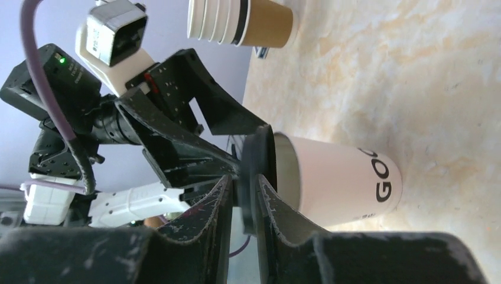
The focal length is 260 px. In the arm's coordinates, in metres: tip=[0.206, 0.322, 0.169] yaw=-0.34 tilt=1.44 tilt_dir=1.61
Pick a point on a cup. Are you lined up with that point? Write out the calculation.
Cup: at (340, 180)
Where the gripper would land, going straight down: (430, 190)
Offset right in the picture ≈ -0.017 m
Offset up in the picture ≈ 0.006 m
Picture right, in the arm's axes = (cos(yaw), sin(yaw)) = (cos(-0.34), sin(-0.34)) = (0.943, -0.333)
Picture up, in the arm's axes = (-sin(yaw), cos(yaw)) = (0.333, 0.943)
Move = offset right * picture right + offset up * picture up = -0.017 * (0.943, -0.333) + 0.006 * (0.333, 0.943) = (-0.014, 0.011) m
Goal = tip + move = (0.206, 0.322) + (-0.014, 0.011) = (0.192, 0.333) m
Distance to move = sqrt((-0.014)^2 + 0.011^2) = 0.018 m
Lined up (within 0.02 m)? 0.018 < 0.02, so yes
